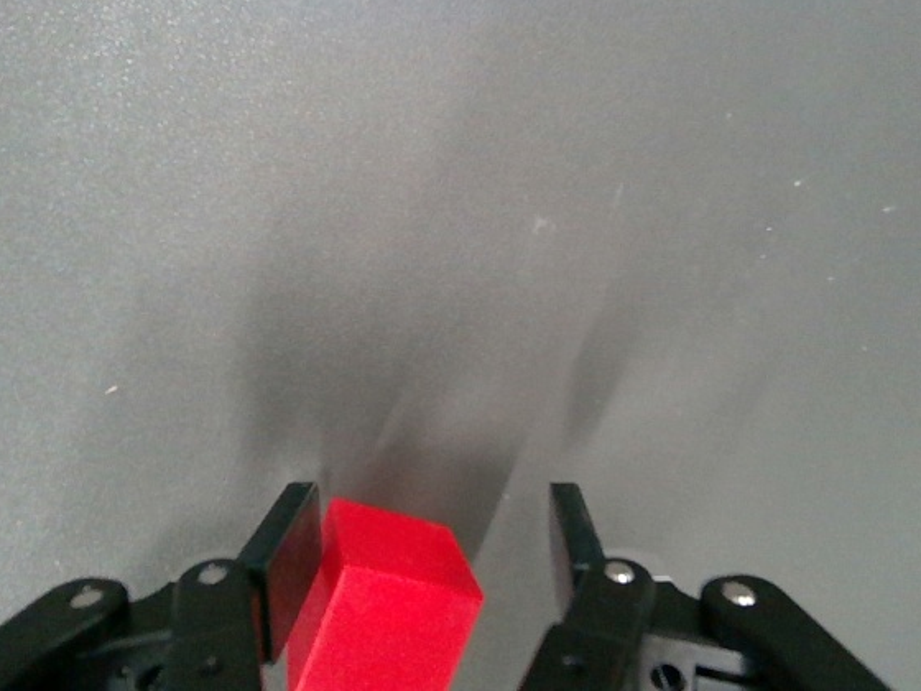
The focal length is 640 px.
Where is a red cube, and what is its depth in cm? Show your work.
Position in the image: (385, 621)
Edge pixels: (310, 591), (468, 637)
Size in the image = sqrt((468 - 310)**2 + (637 - 591)**2) = 165 px
True size ~ 3.7 cm
Depth = focal length * true size / size in the image = 640 * 3.7 / 165 = 14.4 cm
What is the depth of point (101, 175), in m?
0.147
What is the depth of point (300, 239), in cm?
16.1
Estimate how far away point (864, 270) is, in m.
0.210
